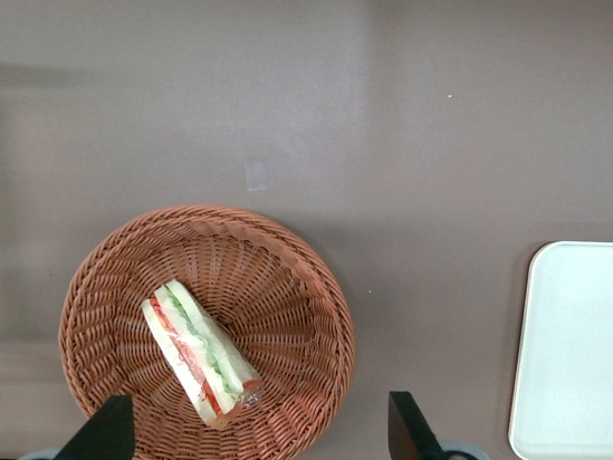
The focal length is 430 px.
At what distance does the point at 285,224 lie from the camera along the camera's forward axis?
0.472m

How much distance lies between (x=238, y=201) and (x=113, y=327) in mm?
197

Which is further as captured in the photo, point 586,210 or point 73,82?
point 586,210

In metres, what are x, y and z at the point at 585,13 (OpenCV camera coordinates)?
(0.283, -0.219, 0.454)

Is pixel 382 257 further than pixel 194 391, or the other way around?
pixel 382 257

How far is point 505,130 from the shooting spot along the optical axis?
0.467m

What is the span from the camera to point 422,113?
46.1 centimetres

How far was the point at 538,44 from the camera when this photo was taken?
1.497ft

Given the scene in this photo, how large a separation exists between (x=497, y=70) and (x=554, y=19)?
74 millimetres

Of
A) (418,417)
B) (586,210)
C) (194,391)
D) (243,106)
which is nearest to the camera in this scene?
(418,417)

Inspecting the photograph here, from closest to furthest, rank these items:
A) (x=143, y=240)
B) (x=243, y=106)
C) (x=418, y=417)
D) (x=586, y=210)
(x=418, y=417) < (x=143, y=240) < (x=243, y=106) < (x=586, y=210)

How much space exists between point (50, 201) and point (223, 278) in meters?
0.206

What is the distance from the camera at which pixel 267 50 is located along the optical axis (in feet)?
1.464

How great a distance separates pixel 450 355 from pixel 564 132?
27.2 cm

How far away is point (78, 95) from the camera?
444mm

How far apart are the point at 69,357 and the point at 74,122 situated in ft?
0.799

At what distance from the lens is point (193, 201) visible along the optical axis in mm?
465

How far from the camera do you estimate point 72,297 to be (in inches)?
16.38

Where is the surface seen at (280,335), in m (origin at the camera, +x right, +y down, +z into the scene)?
(-0.028, 0.116, 0.473)

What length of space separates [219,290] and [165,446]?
0.590 feet

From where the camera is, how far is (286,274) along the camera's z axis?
0.465m

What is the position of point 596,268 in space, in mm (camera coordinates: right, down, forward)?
(321, 43, 488)

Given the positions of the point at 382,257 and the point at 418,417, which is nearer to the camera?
the point at 418,417
